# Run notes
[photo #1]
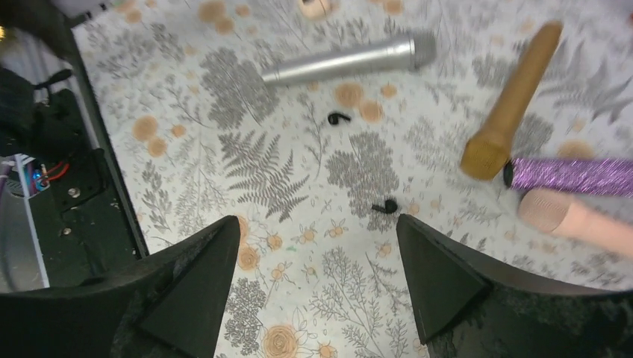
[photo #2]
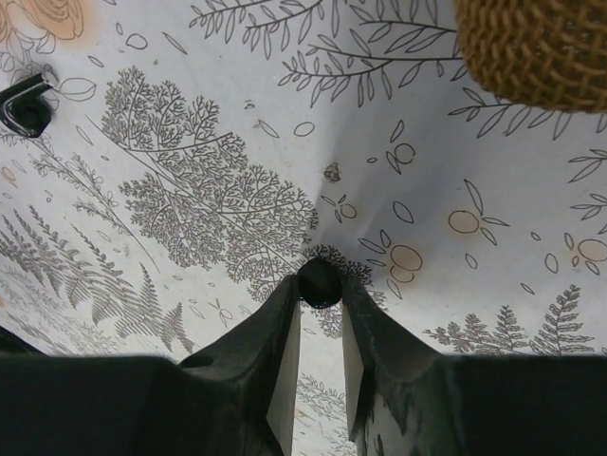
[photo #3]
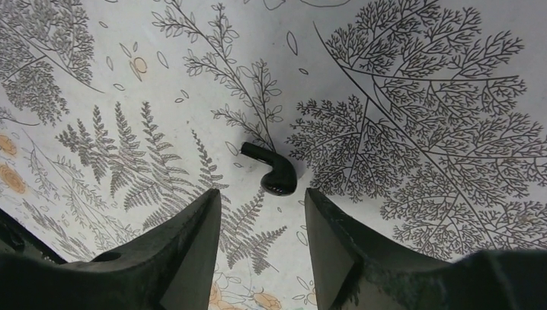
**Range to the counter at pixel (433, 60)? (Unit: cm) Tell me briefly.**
Maybe 10.9 cm.

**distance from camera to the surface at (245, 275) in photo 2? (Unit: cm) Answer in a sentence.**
It's about 17.8 cm away.

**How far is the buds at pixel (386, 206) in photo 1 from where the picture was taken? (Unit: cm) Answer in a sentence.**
The depth is 39.0 cm.

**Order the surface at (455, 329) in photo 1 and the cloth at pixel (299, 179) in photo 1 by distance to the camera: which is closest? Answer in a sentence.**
That's the surface at (455, 329) in photo 1.

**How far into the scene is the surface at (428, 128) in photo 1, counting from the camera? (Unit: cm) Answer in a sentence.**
The surface at (428, 128) in photo 1 sits about 41.6 cm away.

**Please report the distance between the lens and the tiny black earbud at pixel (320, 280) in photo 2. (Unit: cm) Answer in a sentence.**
The camera is 14.8 cm from the tiny black earbud at pixel (320, 280) in photo 2.

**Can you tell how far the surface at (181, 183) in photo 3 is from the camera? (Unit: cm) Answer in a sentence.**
That's 18.6 cm.

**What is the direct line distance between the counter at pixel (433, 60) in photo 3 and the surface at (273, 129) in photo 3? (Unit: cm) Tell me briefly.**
About 6.7 cm.

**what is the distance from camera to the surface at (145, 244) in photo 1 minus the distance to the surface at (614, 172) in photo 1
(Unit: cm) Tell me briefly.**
About 9.2 cm.

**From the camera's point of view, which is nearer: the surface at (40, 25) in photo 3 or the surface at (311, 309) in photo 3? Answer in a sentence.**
The closer one is the surface at (40, 25) in photo 3.

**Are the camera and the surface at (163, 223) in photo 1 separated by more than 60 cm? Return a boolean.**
False

